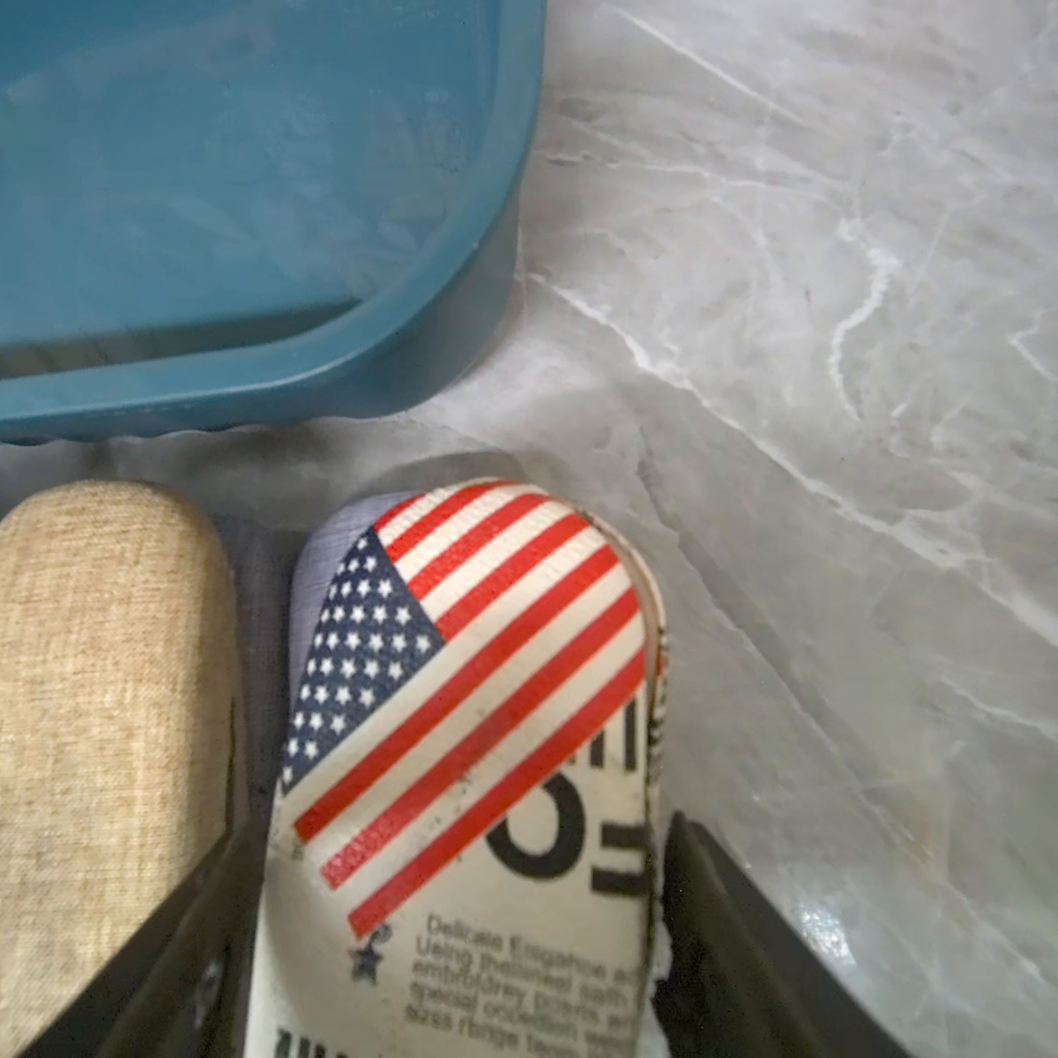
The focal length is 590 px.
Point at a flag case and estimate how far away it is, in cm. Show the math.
Position in the image: (473, 643)
Edges: (281, 764), (661, 780)
Size in pixels = sqrt((661 - 281)^2 + (780 - 764)^2) = 380 px
Real size: about 5.5 cm
Depth = focal length * real size / size in pixels = 590 * 5.5 / 380 = 8.5 cm
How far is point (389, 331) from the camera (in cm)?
10.0
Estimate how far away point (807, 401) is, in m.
0.151
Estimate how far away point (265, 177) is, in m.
0.190
